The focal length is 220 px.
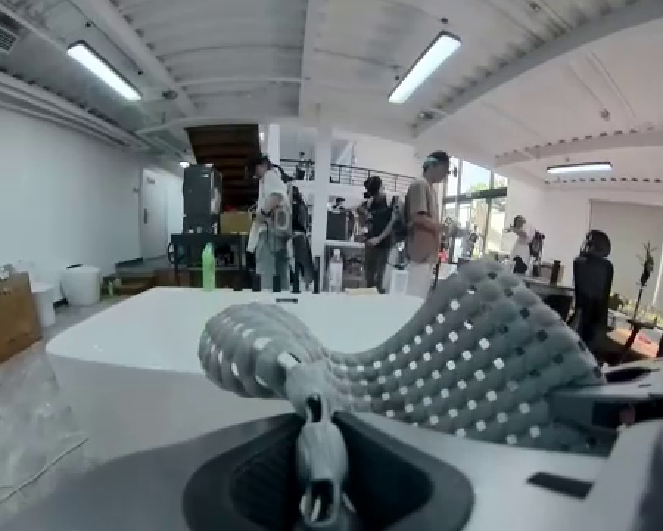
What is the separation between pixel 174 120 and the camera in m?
2.572

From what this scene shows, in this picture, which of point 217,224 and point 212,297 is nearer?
point 212,297

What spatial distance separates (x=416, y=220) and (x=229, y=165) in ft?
11.501

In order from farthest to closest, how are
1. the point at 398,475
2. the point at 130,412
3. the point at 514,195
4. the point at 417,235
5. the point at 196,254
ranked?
the point at 514,195 → the point at 196,254 → the point at 417,235 → the point at 130,412 → the point at 398,475

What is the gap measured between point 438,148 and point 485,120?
0.964m

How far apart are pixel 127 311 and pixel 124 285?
2713mm

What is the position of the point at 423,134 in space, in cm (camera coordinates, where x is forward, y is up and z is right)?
(330.1, 213.8, 146.4)

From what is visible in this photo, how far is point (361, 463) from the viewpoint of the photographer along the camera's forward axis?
69 millimetres

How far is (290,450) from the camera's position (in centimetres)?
7.6

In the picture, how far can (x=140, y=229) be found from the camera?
3263mm

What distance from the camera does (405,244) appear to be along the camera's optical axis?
1.718 metres

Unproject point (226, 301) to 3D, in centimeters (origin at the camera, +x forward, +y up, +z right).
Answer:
(90.8, -14.9, -46.2)

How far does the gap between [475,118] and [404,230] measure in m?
2.484

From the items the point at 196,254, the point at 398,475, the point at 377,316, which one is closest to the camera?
the point at 398,475

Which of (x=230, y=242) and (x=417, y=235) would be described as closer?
(x=417, y=235)

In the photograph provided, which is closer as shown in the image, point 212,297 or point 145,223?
point 212,297

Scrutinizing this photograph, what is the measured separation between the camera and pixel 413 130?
334.3 cm

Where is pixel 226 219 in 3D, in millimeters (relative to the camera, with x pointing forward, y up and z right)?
(3091, 712, -1524)

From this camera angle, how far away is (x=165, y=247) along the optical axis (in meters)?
4.023

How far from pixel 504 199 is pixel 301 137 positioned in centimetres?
430.8

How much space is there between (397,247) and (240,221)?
7.574 feet

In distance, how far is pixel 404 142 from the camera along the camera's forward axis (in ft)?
11.159

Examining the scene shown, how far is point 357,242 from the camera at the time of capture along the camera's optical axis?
357.4cm
